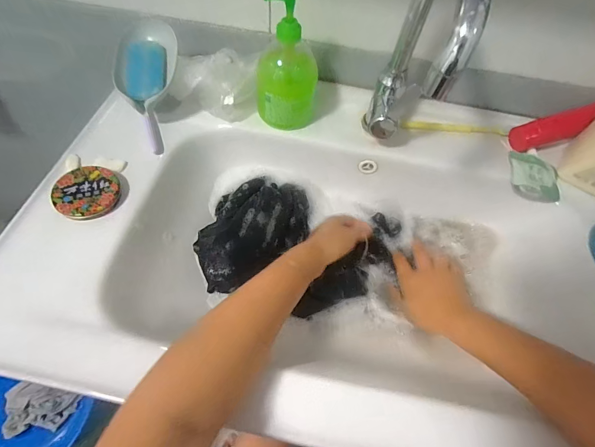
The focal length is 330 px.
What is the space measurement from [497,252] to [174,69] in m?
0.538

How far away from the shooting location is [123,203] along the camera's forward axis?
402 millimetres

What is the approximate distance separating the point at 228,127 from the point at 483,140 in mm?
383

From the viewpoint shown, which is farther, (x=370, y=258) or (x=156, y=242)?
(x=370, y=258)

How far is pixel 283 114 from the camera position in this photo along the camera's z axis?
449 mm

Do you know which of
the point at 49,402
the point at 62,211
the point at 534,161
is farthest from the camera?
the point at 49,402

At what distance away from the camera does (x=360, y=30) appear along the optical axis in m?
0.464

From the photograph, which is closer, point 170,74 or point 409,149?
point 170,74

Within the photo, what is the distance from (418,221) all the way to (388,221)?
55mm

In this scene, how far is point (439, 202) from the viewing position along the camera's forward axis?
52.2 cm

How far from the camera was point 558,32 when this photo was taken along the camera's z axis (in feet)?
1.386

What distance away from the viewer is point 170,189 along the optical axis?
1.436 ft

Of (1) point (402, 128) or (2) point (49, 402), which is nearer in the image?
(1) point (402, 128)

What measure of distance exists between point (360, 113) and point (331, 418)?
0.401 meters

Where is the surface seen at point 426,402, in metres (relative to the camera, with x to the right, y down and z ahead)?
(0.121, 0.167, 0.308)

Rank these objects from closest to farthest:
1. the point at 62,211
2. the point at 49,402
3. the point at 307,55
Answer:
the point at 62,211 < the point at 307,55 < the point at 49,402

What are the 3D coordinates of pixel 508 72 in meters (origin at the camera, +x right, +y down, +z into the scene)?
(0.305, -0.218, 0.476)

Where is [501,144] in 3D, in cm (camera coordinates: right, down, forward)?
(30.9, -12.0, 49.9)

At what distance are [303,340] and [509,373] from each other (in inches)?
8.86

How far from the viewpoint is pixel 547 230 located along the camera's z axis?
460mm

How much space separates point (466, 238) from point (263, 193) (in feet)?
1.053

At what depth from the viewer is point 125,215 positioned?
399 millimetres

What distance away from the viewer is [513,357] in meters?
0.325
